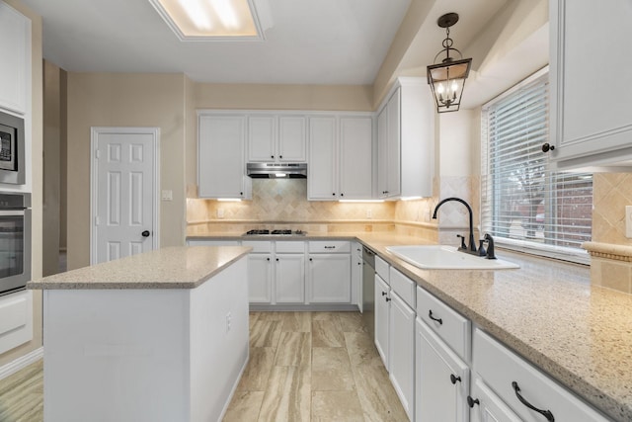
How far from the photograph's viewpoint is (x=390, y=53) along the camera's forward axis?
2.84 m

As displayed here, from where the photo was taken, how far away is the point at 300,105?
3.71m

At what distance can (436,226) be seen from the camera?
2562mm

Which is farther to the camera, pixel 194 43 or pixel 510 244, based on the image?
pixel 194 43

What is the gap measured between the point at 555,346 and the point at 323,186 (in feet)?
10.4

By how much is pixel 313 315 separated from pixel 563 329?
113 inches

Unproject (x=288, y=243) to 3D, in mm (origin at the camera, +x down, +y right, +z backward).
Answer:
(385, -321, -3475)

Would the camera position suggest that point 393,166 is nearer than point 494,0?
No

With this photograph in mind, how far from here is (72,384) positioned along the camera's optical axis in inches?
48.8

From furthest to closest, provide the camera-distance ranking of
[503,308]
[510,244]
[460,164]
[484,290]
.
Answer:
1. [460,164]
2. [510,244]
3. [484,290]
4. [503,308]

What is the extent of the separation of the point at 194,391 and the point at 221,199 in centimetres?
274

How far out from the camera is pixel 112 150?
3.42 m

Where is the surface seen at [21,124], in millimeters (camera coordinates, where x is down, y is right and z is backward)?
(-675, -2288, -2281)

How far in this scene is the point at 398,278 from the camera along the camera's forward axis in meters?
1.75

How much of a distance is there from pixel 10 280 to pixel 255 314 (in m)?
2.11

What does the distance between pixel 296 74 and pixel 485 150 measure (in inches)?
86.9

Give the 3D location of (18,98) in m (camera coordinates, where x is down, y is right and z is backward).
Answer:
(-0.87, -2.29, -2.26)

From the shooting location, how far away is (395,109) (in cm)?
287

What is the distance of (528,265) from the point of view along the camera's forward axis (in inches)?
64.2

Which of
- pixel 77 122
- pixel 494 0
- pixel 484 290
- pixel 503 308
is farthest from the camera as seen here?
pixel 77 122

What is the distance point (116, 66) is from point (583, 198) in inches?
170

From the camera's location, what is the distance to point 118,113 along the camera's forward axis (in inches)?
135

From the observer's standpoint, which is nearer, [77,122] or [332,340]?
[332,340]
